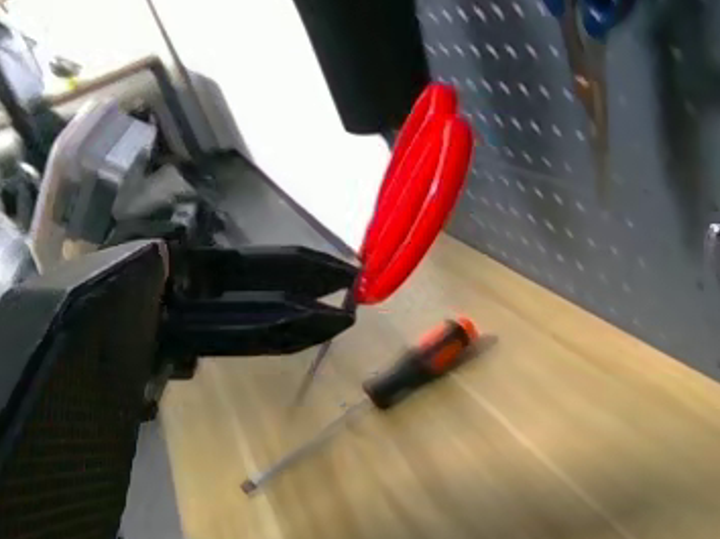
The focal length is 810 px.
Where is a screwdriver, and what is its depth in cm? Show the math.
Location: (444, 344)
Edges: (249, 493), (474, 325)
Size in the image = √((474 − 249)² + (493 − 325)²) = 281 px
Real size ≈ 18.7 cm
Distance = focal length × real size / size in the image = 810 × 18.7 / 281 = 53.9 cm
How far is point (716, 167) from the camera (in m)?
0.34
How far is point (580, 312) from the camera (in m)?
0.55
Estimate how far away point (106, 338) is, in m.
0.08
